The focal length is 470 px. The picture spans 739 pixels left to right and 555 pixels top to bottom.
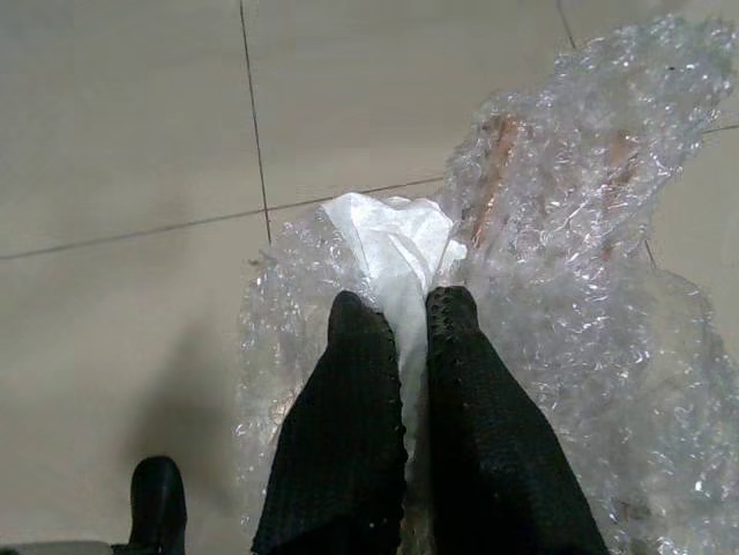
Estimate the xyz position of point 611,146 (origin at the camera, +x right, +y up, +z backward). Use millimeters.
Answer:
(61, 32, -118)

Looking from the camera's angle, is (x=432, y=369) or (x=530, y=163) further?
(x=530, y=163)

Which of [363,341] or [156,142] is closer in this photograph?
[363,341]

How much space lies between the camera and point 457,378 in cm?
6.8

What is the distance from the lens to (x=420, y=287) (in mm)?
96

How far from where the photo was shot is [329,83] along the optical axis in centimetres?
82.8

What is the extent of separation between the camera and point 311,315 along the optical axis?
0.368 ft

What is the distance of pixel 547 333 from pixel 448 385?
0.168 feet

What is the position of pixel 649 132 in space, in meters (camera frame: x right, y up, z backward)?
(0.071, 0.035, -0.118)

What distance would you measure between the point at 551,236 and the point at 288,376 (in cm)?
7.5

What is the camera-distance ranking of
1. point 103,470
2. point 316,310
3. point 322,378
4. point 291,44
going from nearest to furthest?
1. point 322,378
2. point 316,310
3. point 103,470
4. point 291,44

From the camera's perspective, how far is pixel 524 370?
0.348 ft

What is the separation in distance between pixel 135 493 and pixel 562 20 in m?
0.996

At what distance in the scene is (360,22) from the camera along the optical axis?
0.855 meters

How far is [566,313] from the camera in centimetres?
11.1

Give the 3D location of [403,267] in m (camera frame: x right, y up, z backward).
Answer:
(0.007, 0.001, -0.099)

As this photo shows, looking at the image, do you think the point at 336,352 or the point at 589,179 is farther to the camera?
the point at 589,179

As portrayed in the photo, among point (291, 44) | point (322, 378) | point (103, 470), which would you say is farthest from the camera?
point (291, 44)

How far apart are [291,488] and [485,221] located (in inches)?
3.08

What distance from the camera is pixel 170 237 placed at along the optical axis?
770 mm

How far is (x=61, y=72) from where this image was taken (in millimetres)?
882

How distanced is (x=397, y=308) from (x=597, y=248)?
5.8cm

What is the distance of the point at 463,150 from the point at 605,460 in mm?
83
